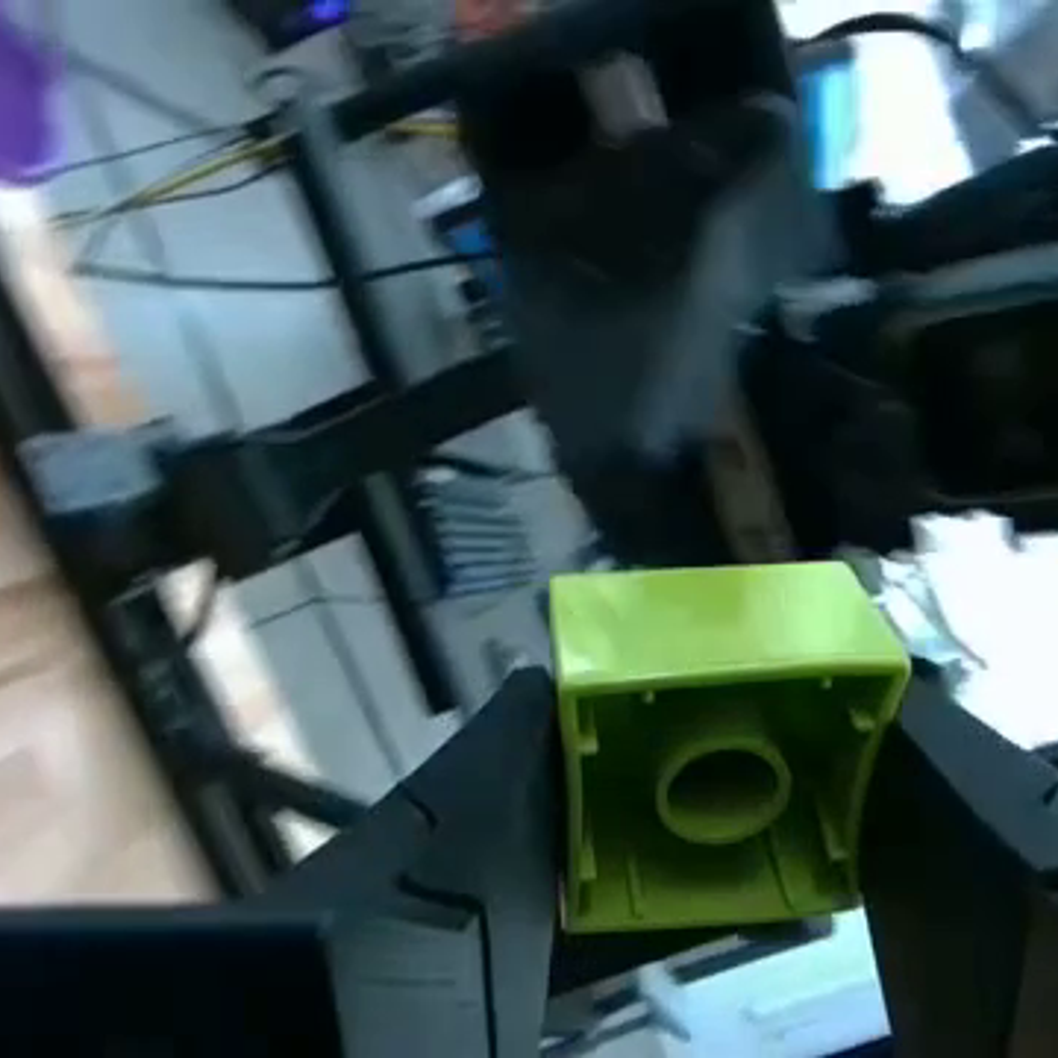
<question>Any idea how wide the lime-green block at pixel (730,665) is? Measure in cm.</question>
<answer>2.9</answer>
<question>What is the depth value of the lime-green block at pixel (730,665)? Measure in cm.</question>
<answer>8.3</answer>
